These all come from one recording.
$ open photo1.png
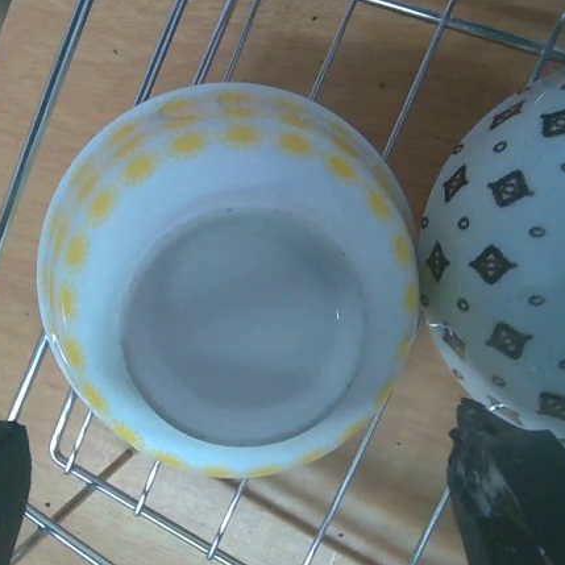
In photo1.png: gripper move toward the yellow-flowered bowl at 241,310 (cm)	0.0 right, 1.3 up, 3.0 forward
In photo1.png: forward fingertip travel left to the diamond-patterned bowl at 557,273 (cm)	2.9
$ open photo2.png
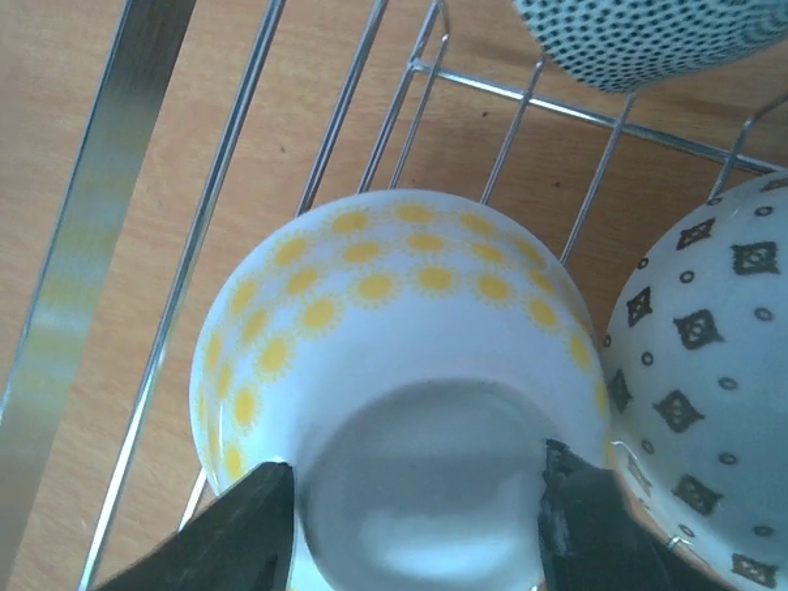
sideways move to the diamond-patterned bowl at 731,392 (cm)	6.2 right
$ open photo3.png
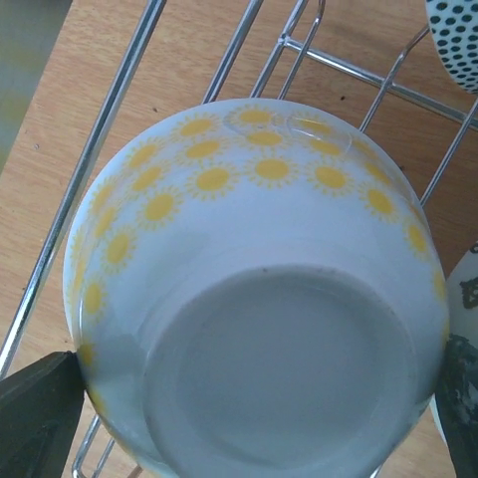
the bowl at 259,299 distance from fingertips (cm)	3.4
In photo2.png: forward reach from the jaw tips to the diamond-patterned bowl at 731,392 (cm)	1.3
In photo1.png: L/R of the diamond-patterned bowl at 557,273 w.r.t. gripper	right
